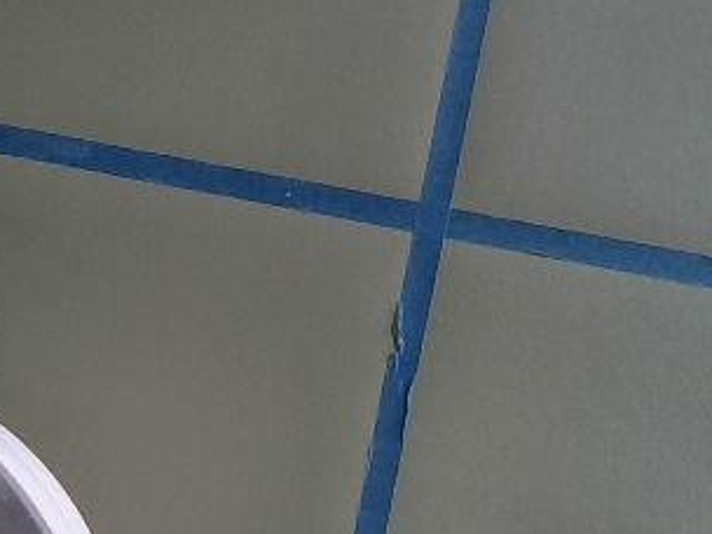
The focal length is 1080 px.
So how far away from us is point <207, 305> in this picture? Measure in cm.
35.6 cm

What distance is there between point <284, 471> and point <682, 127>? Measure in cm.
17.0 cm

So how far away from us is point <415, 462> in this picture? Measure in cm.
35.1 cm

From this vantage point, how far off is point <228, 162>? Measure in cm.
35.8 cm

